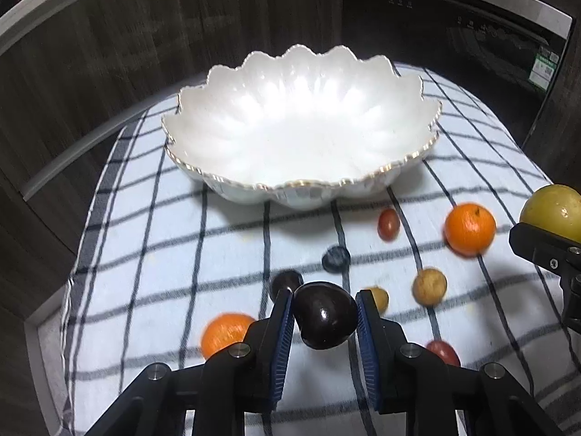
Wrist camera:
The orange at pixel (223, 332), when compared with the small red fruit at pixel (388, 224) in the photo, sits on the left.
Distance to the camera of the dark plum, compared with the scalloped white bowl at pixel (299, 130): closer.
Carrying the scalloped white bowl at pixel (299, 130) to the small red fruit at pixel (388, 224) means a horizontal move to the right in the frame.
In the frame, the blueberry-like dark berry relative to the orange at pixel (223, 332) is on the right.
For the blue-and-white checked cloth at pixel (154, 236) to be centred across the width of the image, it must move to the right.
Looking at the image, the orange at pixel (223, 332) is positioned relative to the scalloped white bowl at pixel (299, 130) in this vertical direction: down.
